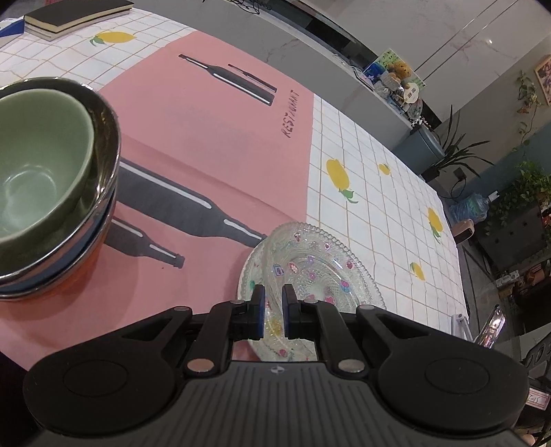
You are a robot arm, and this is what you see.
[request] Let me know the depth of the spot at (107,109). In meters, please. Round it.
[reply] 0.11
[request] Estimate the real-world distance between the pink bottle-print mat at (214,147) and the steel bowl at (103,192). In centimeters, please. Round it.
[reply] 18
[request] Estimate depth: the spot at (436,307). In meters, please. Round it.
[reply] 0.38
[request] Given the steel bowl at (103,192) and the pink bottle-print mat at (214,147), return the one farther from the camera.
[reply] pink bottle-print mat
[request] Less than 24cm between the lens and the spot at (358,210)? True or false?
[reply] false
